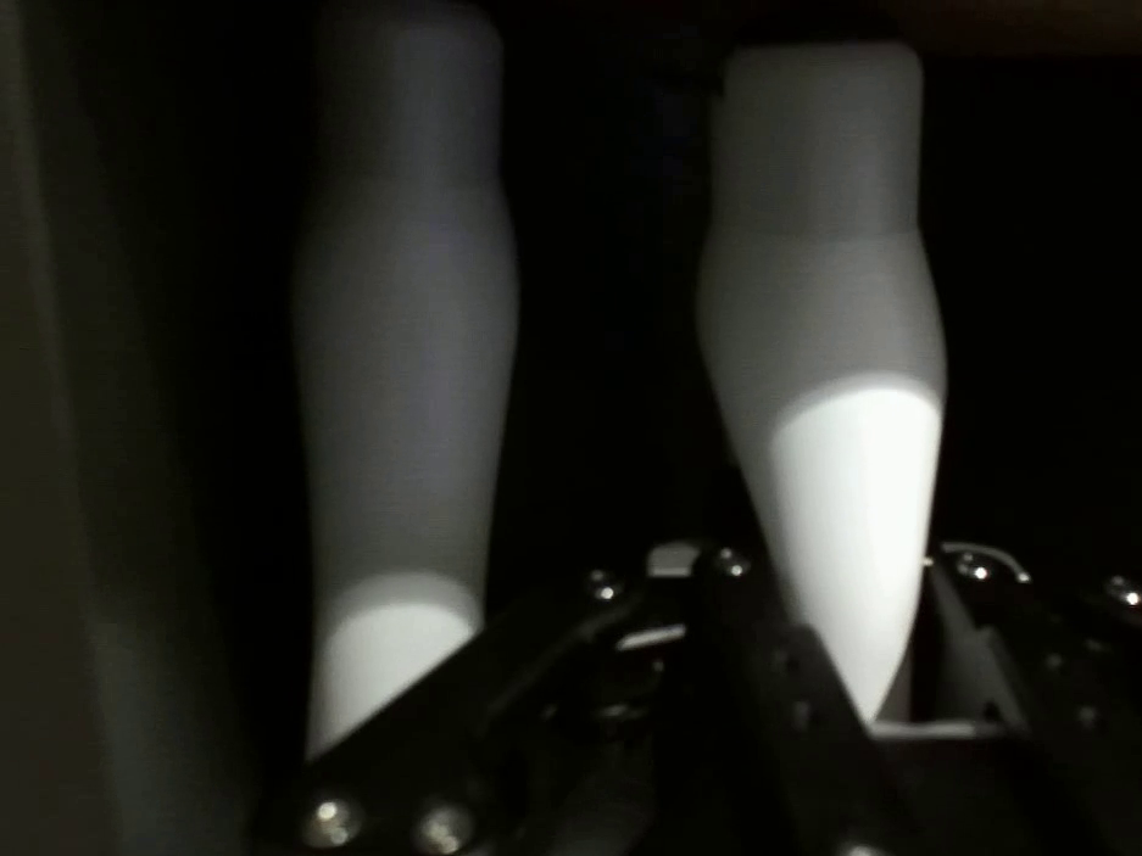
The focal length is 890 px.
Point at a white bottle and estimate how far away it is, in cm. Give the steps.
Position in the image: (819, 324)
Opposite edges: (715, 390), (945, 371)
Size in pixels = sqrt((945 - 715)^2 + (390 - 371)^2) = 231 px
True size: about 3.5 cm
Depth = focal length * true size / size in pixels = 890 * 3.5 / 231 = 13.5 cm
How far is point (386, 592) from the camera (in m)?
0.14
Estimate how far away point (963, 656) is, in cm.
11.4
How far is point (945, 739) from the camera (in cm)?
9.6
